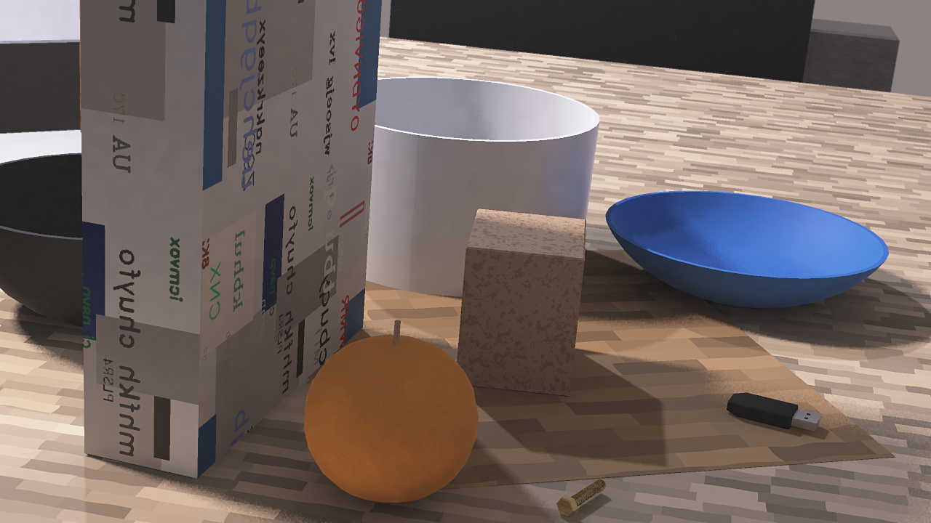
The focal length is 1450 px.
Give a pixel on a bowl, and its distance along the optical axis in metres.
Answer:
(745, 247), 0.954 metres

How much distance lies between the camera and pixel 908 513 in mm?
633

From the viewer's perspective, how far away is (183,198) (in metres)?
0.574

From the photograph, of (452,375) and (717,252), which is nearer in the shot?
(452,375)

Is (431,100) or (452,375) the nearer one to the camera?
(452,375)

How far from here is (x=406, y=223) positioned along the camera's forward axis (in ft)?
2.744

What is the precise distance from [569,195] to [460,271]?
0.264ft

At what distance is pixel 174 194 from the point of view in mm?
574

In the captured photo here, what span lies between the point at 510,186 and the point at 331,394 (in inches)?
10.95

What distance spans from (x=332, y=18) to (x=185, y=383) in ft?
0.612

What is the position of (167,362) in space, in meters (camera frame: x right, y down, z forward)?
(-0.123, 0.042, 0.599)

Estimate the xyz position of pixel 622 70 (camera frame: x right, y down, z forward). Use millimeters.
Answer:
(168, -204, 1545)

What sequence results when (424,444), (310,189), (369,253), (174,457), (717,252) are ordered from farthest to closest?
(717,252) > (369,253) > (310,189) > (174,457) > (424,444)

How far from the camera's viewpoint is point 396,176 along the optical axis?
83.0cm

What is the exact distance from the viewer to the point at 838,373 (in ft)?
2.563

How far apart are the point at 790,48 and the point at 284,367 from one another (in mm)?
1413

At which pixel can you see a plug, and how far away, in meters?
(772, 412), 0.706 meters

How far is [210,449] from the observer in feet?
2.032

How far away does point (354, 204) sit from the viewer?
0.742m
